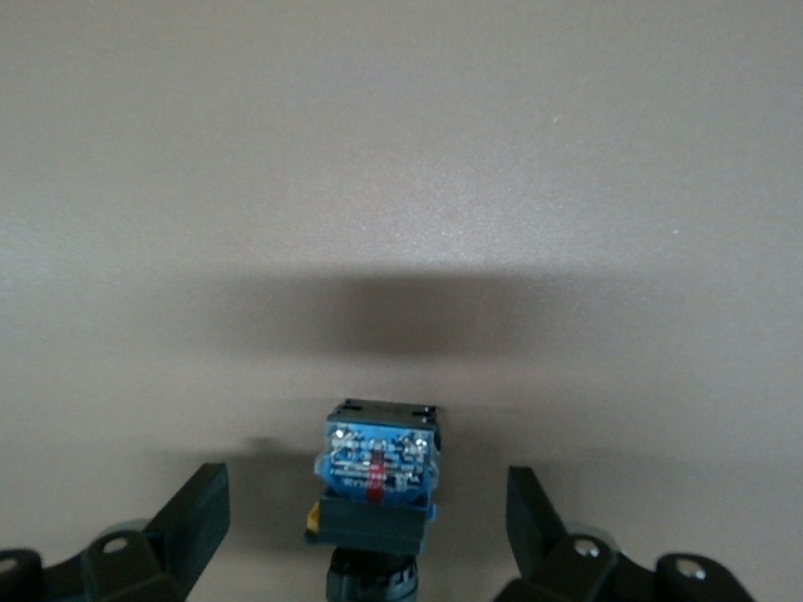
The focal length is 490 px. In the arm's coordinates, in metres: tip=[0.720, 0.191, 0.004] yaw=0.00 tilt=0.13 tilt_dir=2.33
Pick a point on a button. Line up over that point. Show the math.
Button: at (375, 472)
Where the gripper would land: (372, 479)
Error right in the picture ≈ 0.004 m
Error up in the picture ≈ 0.010 m
Picture right, in the arm's axes = (cos(yaw), sin(yaw)) = (cos(0.00), sin(0.00)) = (1.000, 0.000)
Picture up, in the arm's axes = (-sin(yaw), cos(yaw)) = (0.000, 1.000)
Move = error right × picture right + error up × picture up = 0.004 × (1.000, 0.000) + 0.010 × (0.000, 1.000) = (0.004, 0.010) m
New position = tip + move = (0.720, 0.191) + (0.004, 0.010) = (0.724, 0.201) m
Distance to move = √(0.004² + 0.010²) = 0.011 m
Lined up to begin with (within 0.02 m)? 0.011 < 0.02, so yes
